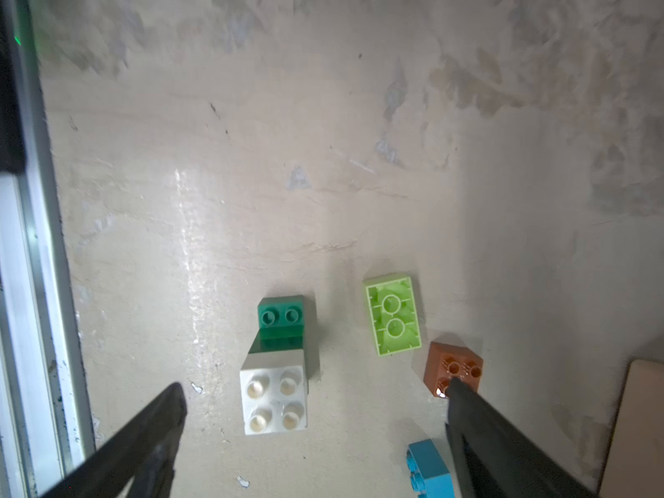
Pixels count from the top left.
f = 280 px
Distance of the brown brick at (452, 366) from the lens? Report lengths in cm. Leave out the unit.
20.3
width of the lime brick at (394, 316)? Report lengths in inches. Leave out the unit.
1.3
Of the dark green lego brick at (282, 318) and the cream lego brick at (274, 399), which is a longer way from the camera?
dark green lego brick
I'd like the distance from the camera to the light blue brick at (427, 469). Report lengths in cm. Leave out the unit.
19.9
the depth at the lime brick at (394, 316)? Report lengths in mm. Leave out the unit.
199
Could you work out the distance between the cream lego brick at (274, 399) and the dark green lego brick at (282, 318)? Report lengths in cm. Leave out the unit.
6.1
